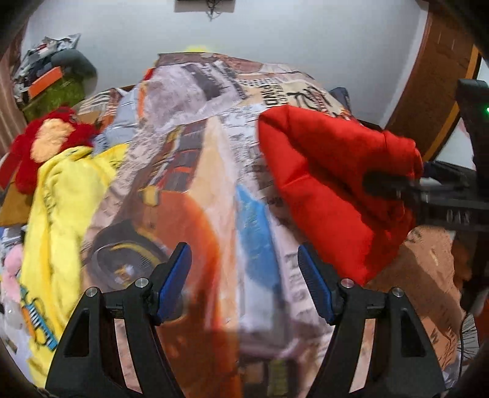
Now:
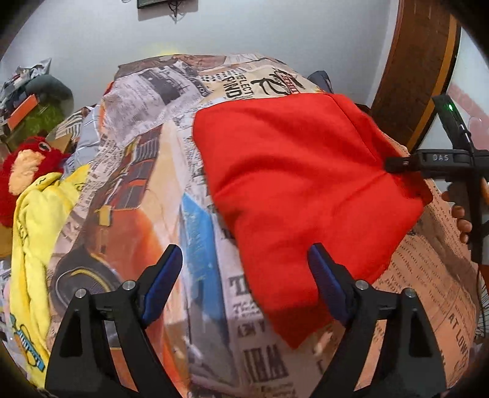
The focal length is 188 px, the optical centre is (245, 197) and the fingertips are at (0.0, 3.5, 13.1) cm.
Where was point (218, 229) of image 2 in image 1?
[272, 217]
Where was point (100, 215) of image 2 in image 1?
[146, 195]
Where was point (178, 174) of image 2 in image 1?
[227, 168]
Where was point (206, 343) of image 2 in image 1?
[258, 313]
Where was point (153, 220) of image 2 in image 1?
[204, 205]
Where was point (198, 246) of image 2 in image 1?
[254, 230]
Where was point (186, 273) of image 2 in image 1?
[240, 252]
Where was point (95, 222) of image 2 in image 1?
[140, 200]
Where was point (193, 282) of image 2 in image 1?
[248, 260]
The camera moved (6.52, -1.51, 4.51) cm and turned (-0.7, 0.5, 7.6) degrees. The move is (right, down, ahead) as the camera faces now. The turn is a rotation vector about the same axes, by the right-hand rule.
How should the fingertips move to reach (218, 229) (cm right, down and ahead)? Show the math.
In image 1: (272, 217)
Lens distortion: small
Corrected for the turn = (272, 217) rotated by (0.7, -0.5, -7.6) degrees = (273, 211)
Shift in x = 273 − 218 = 55 px
Pixels from centre = 273 − 245 = 28 px
Depth = (focal length × move right − pixels from centre × move ahead) ÷ shift = (188 × 6.52 − 28 × 4.51) ÷ 55 = (1225.76 − 126.28) ÷ 55 = 1099.48 ÷ 55 = 20.0 cm
Right of the camera = (x − centre x) × depth ÷ focal length = (218 − 245) × 20.0 ÷ 188 = -2.9 cm
Down from the camera = (y − centre y) × depth ÷ focal length = (229 − 197) × 20.0 ÷ 188 = 3.4 cm
Offset = (right, down, depth) − fingertips = (-2.9, 3.4, 20.0) − (0.0, 3.5, 13.1) = (-2.9, -0.1, 6.9) cm
If I closed now, would that point be between the fingertips? no
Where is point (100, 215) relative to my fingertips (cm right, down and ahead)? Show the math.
In image 1: (146, 195)
Lens distortion: too large to triangulate
Depth ≈ 23.5 cm
Right of the camera ≈ -23.2 cm
Down from the camera ≈ 3.0 cm
Offset = (right, down, depth) − fingertips = (-23.2, 3.0, 23.5) − (0.0, 3.5, 13.1) = (-23.2, -0.5, 10.4) cm
If I closed now, would that point be between the fingertips? no
